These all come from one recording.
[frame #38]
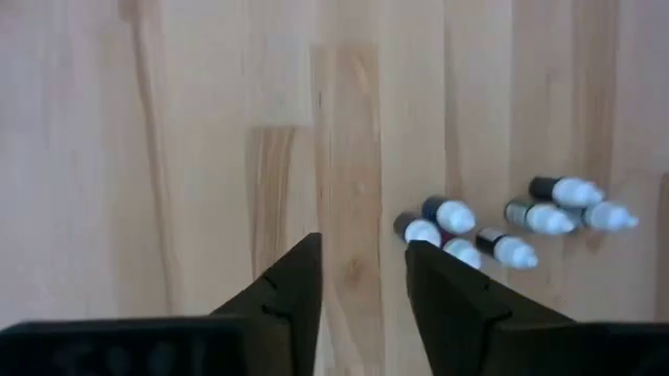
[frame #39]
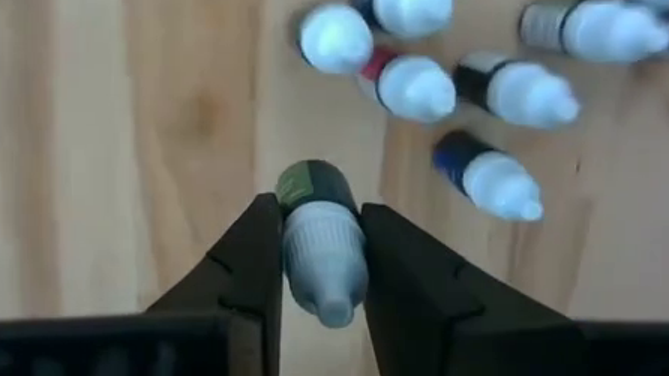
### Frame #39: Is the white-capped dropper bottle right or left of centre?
right

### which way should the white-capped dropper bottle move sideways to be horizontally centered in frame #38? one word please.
left

